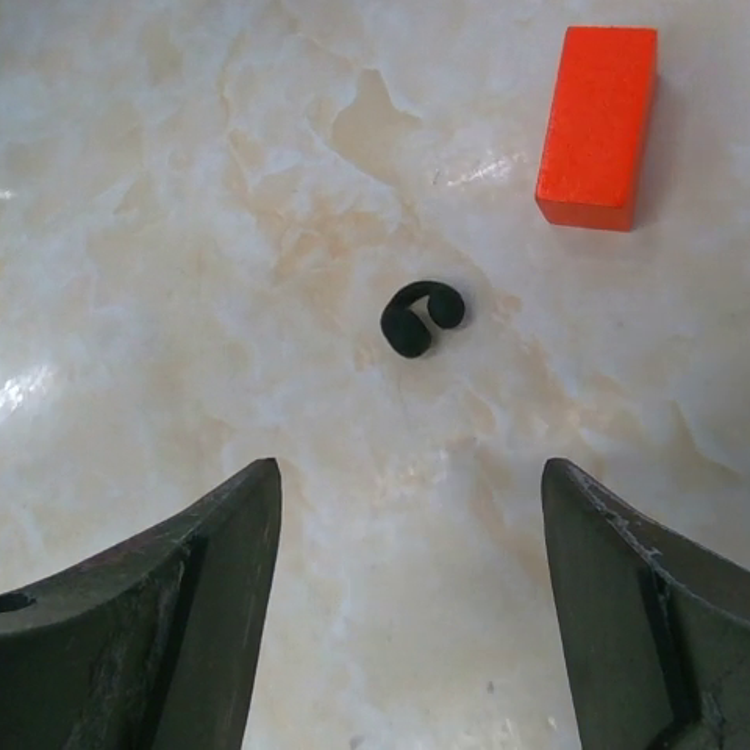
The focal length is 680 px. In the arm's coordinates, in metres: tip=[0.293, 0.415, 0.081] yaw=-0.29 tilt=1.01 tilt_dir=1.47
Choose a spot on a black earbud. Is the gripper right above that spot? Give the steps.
Black earbud: pixel (408, 336)
Going straight down, the gripper lands at: (477, 467)
Gap right in the picture ≈ -0.019 m
Gap up in the picture ≈ 0.040 m
Picture right, in the arm's axes = (cos(yaw), sin(yaw)) = (cos(-0.29), sin(-0.29)) = (0.958, -0.286)
Picture up, in the arm's axes = (-sin(yaw), cos(yaw)) = (0.286, 0.958)
Move = gap right × picture right + gap up × picture up = -0.019 × (0.958, -0.286) + 0.040 × (0.286, 0.958) = (-0.007, 0.044) m
Target = tip + move = (0.293, 0.415) + (-0.007, 0.044) = (0.286, 0.459) m
Length of the move = √((-0.007)² + 0.044²) = 0.045 m
Lined up (within 0.02 m)? 0.045 ≥ 0.02, so no
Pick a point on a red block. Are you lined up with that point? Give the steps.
Red block: pixel (588, 178)
Going straight down, the gripper lands at: (477, 467)
Gap right in the picture ≈ 0.038 m
Gap up in the picture ≈ 0.077 m
Picture right, in the arm's axes = (cos(yaw), sin(yaw)) = (cos(-0.29), sin(-0.29)) = (0.958, -0.286)
Picture up, in the arm's axes = (-sin(yaw), cos(yaw)) = (0.286, 0.958)
Move = gap right × picture right + gap up × picture up = 0.038 × (0.958, -0.286) + 0.077 × (0.286, 0.958) = (0.058, 0.063) m
Target = tip + move = (0.293, 0.415) + (0.058, 0.063) = (0.351, 0.478) m
Length of the move = √(0.058² + 0.063²) = 0.086 m
Lined up (within 0.02 m)? 0.086 ≥ 0.02, so no
